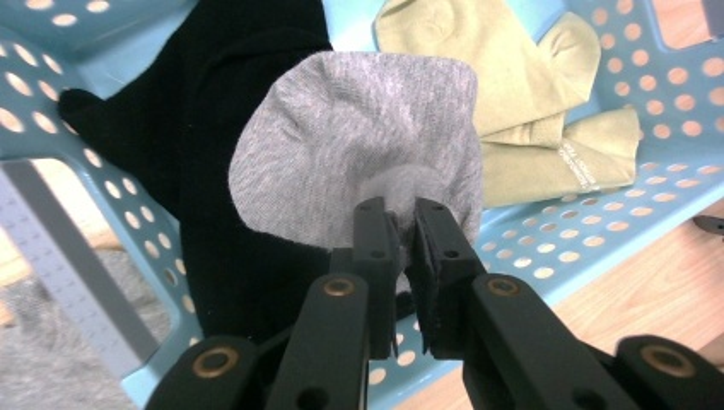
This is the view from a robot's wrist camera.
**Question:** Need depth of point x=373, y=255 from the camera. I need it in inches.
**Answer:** roughly 3.2 inches

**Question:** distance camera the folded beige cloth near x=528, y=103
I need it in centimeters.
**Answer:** roughly 21.5 centimeters

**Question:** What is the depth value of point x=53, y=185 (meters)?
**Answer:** roughly 0.186 meters

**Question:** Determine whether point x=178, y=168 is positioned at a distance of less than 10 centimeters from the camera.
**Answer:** no

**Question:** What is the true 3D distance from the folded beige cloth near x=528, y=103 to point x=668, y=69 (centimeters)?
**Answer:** roughly 7.0 centimeters

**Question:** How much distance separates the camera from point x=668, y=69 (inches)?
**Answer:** roughly 7.7 inches

